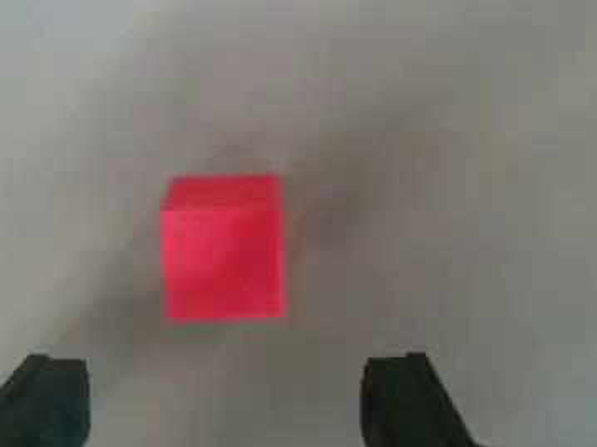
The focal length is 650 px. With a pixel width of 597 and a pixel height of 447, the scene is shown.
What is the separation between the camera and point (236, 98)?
204 mm

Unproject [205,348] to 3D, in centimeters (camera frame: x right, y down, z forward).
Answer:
(-3.4, 4.4, 23.4)

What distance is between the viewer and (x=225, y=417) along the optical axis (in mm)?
244

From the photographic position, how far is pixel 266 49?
20.0 centimetres

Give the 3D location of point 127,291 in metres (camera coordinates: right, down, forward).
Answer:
(-0.060, 0.023, 0.224)

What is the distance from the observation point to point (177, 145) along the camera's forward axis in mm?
208

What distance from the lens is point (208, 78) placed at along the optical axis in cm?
20.2

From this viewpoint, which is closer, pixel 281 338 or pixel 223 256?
pixel 223 256

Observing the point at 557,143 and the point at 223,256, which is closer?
the point at 223,256

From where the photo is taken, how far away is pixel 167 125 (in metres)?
0.206

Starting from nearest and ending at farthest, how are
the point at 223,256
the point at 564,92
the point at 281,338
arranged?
the point at 223,256
the point at 564,92
the point at 281,338

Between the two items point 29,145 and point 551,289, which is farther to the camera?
point 551,289

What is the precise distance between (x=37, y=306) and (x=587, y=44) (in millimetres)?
205

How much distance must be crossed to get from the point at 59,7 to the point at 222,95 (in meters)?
0.057

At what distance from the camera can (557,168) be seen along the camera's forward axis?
0.222 m

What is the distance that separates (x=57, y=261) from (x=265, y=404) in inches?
3.60

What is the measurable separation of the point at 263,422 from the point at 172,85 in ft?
0.423

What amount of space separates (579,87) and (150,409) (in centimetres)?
18.8

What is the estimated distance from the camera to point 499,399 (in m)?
0.251

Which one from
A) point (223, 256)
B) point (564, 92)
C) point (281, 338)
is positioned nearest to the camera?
point (223, 256)

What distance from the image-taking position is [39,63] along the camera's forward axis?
0.641 ft

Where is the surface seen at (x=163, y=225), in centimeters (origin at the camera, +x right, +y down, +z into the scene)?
(-3.8, 0.0, 18.2)

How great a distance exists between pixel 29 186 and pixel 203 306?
7.3cm
